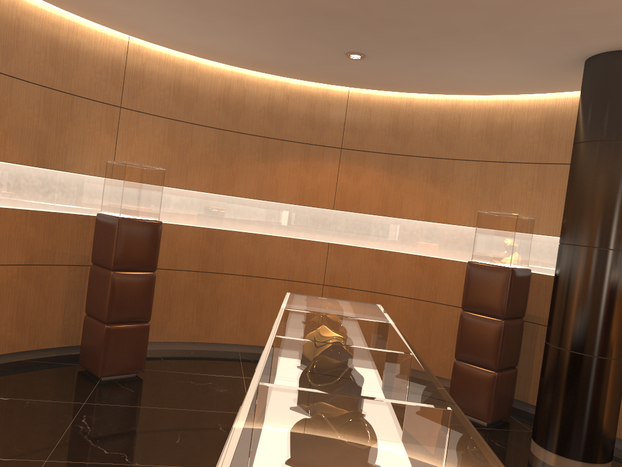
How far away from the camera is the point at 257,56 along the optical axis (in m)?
5.63

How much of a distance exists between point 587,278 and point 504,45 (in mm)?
1979

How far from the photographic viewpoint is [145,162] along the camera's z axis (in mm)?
5824

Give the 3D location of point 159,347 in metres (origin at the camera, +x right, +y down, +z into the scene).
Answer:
(-1.73, 1.30, 6.16)

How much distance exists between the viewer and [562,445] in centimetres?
425

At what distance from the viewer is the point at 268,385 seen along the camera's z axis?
1.51 meters

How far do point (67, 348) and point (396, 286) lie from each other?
3.66 metres

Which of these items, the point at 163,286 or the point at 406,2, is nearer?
the point at 406,2

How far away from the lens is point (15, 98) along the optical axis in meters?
4.76

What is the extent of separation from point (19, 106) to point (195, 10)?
1.81m

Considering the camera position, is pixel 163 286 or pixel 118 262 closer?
pixel 118 262

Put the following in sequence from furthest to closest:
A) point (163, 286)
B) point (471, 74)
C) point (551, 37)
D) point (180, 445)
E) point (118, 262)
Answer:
point (163, 286), point (471, 74), point (118, 262), point (551, 37), point (180, 445)

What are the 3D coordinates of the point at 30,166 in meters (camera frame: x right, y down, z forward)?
(-2.59, -0.62, 4.97)

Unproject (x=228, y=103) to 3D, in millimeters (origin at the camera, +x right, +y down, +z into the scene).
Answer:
(-959, -1508, 6233)

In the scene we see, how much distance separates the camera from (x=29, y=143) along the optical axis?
4928mm

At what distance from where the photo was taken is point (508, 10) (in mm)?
3735

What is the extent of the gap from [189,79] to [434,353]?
416 centimetres

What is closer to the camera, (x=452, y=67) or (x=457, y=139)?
(x=452, y=67)

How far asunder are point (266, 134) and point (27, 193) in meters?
2.66

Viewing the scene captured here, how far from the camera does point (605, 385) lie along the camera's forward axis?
4.18 metres

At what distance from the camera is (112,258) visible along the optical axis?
4.83m

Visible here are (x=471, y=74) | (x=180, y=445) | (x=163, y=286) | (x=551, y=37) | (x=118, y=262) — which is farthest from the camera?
(x=163, y=286)

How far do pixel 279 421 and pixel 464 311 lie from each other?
4.31 metres
